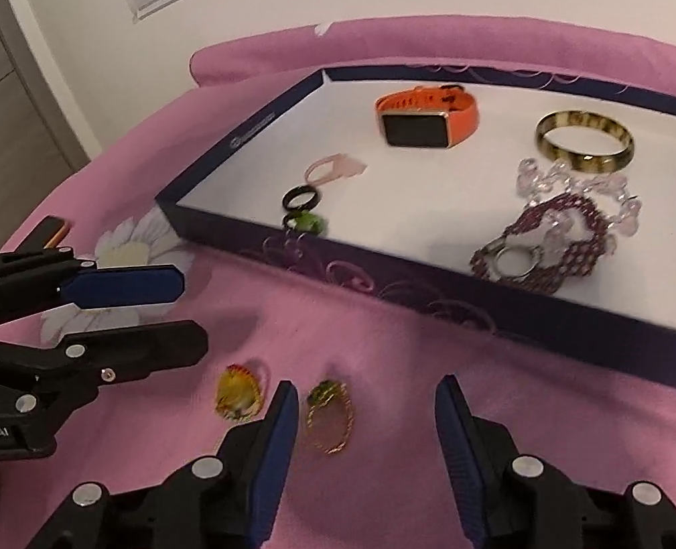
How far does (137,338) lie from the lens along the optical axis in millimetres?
128

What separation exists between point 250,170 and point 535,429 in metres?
0.233

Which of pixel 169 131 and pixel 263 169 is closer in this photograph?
pixel 263 169

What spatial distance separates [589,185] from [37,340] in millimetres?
349

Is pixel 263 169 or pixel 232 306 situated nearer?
pixel 232 306

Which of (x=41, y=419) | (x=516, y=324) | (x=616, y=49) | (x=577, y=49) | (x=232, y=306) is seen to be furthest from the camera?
(x=577, y=49)

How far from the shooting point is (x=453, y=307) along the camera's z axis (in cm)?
14.2

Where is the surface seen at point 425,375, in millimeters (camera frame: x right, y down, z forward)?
(31, 36, 140)

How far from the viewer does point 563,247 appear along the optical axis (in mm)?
153

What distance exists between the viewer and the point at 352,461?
126mm

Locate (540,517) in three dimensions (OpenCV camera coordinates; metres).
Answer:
(0.035, 0.043, 0.056)

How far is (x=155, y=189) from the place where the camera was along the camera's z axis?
1.019ft

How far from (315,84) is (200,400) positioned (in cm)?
26.5

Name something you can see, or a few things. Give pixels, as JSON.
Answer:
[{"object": "silver ring", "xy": [512, 262]}]

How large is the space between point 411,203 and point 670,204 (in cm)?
13.9

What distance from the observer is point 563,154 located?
18.9 centimetres

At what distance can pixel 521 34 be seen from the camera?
0.905 ft

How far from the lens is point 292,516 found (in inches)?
4.61
